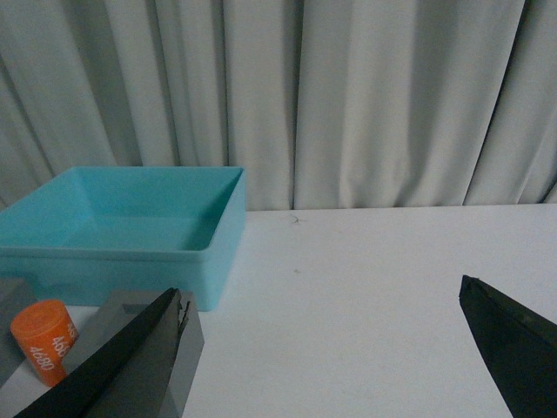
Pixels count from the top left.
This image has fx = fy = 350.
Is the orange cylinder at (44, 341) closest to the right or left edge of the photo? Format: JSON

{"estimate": "left"}

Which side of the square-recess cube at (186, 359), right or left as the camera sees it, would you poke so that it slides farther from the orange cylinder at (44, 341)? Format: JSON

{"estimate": "left"}

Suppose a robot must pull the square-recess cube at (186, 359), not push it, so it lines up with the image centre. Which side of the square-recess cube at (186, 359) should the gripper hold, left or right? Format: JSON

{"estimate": "right"}

